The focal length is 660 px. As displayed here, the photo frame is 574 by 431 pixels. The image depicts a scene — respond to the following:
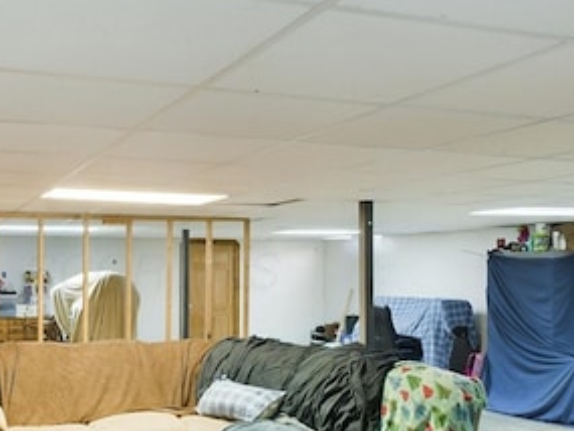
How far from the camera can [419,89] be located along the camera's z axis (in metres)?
2.01

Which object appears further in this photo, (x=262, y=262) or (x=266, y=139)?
(x=262, y=262)

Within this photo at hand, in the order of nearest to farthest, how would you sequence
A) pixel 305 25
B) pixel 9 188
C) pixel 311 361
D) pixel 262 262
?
pixel 305 25
pixel 9 188
pixel 311 361
pixel 262 262

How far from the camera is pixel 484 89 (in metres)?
2.05

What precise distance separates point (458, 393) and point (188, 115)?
236 centimetres

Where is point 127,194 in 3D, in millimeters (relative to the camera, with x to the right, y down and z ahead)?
(-1069, -143, 4345)

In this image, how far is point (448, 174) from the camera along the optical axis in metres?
3.80

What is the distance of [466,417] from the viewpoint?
12.3 feet

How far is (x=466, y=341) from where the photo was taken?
8.11m

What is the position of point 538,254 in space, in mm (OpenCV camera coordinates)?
(2525, 439, 7564)

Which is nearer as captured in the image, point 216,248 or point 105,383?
point 105,383

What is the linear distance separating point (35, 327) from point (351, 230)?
4237 millimetres

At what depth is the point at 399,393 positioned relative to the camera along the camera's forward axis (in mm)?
3954

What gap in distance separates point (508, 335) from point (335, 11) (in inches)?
274

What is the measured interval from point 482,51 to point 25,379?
4.12 meters

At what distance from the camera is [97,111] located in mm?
2071

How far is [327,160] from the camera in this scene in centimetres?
321

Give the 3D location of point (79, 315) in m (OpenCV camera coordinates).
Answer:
(-2.00, 0.96, 6.12)

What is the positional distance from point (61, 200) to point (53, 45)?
334cm

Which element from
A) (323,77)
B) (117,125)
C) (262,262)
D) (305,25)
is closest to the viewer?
(305,25)

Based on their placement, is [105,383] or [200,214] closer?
[105,383]

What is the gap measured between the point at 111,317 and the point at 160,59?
4.98 metres

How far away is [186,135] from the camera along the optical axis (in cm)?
252
